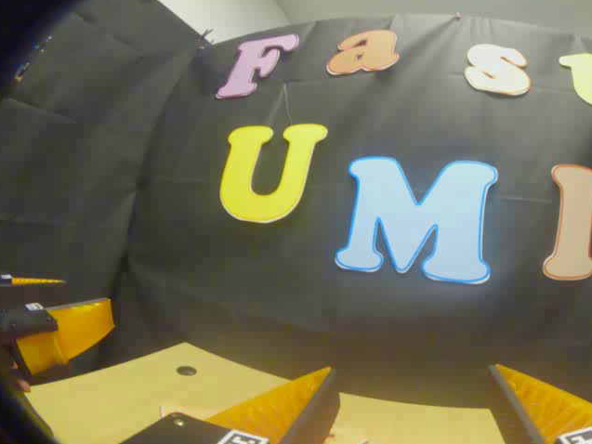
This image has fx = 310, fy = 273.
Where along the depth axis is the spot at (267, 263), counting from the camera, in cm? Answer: about 71.6 centimeters
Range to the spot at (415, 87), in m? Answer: about 0.652 meters
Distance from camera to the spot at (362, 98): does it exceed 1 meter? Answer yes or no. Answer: no
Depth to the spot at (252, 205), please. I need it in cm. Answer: about 75.2 centimeters
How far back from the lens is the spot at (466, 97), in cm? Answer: about 58.7 centimeters
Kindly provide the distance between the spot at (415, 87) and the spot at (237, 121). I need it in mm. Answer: about 510 millimeters
